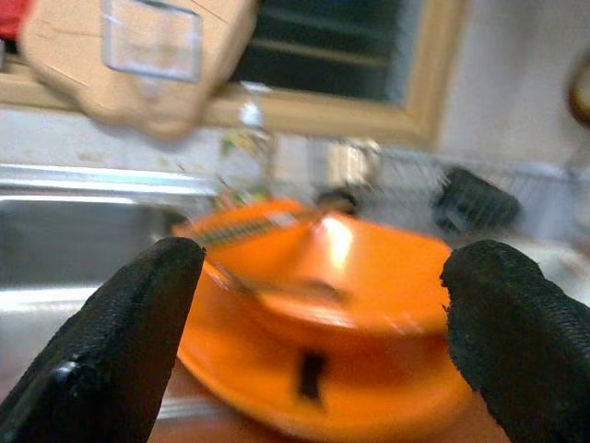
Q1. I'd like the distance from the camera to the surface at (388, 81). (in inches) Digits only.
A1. 29.1

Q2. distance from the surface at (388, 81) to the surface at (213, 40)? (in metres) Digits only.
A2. 0.357

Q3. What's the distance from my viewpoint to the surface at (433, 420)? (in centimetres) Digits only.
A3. 19.8

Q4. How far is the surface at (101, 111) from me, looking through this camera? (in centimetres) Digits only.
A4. 54.9

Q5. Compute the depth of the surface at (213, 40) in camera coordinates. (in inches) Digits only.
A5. 22.3

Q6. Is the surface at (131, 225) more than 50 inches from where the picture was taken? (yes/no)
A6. No

